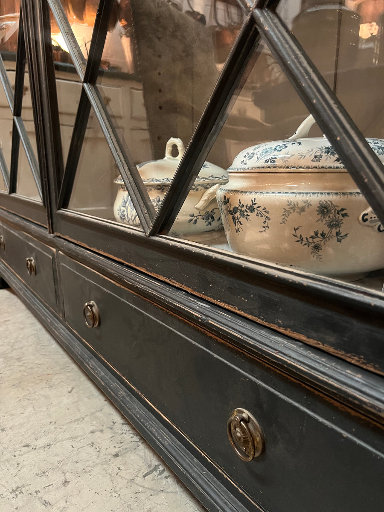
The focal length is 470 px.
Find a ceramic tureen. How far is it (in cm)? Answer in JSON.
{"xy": [158, 186], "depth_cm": 110.1}
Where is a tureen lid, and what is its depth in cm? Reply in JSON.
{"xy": [171, 164], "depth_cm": 105.1}
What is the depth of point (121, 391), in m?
1.351
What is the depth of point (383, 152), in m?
0.728
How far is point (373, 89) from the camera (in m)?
0.804
